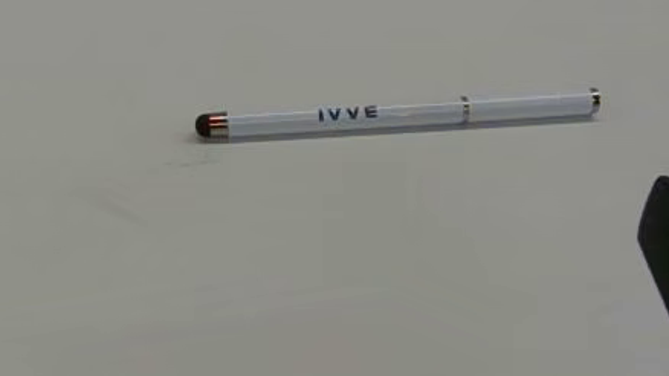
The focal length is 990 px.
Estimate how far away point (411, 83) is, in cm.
36.9
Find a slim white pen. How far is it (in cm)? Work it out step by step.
Position in the image: (558, 106)
Edge pixels: (196, 127), (601, 102)
Size in the image = √((601 - 196)² + (127 - 102)²) = 406 px
Real size ≈ 14.2 cm
Depth = focal length · real size / size in the image = 990 · 14.2 / 406 = 34.6 cm
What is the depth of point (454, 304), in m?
0.279
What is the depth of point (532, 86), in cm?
36.4
